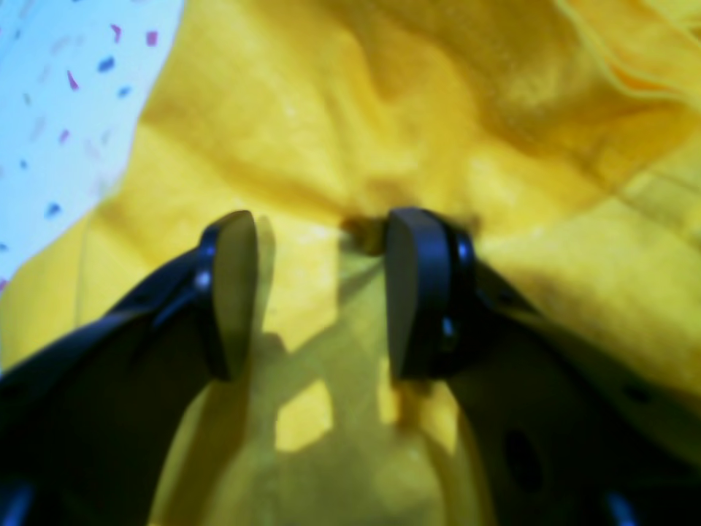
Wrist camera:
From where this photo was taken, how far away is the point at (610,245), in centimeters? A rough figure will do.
11 centimeters
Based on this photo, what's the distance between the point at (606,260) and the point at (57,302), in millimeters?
167 millimeters
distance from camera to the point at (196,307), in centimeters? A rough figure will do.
8 centimeters
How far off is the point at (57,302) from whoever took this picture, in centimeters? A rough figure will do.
13 centimeters
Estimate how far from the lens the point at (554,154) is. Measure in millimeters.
115 millimeters
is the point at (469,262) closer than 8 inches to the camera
yes
